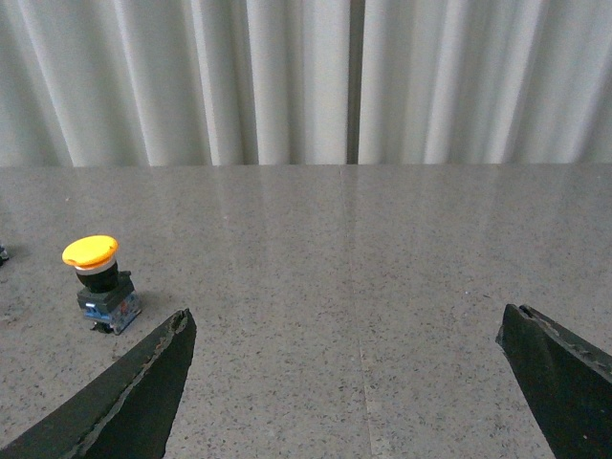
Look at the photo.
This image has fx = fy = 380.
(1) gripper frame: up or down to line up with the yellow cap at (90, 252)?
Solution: Down.
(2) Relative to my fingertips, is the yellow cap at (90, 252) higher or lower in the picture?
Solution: Higher.
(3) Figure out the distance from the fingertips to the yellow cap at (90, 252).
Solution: 25.3 centimetres.
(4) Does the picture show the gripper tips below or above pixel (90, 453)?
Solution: Above.
